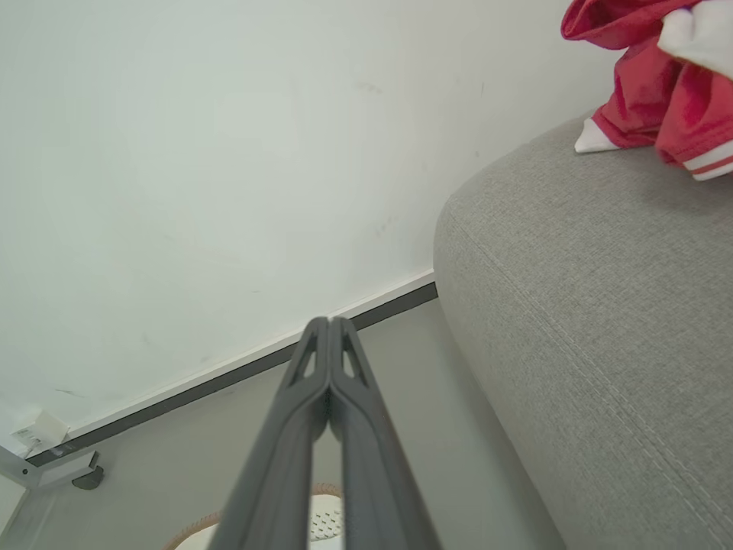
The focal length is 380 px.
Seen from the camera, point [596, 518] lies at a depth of 20.6 centimetres.
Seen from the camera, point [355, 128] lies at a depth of 62.4 centimetres.
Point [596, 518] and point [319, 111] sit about 59.7 centimetres from each other.
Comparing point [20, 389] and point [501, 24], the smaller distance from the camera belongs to point [501, 24].
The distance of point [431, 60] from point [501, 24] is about 11.0 centimetres.
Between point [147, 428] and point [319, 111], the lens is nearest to point [319, 111].
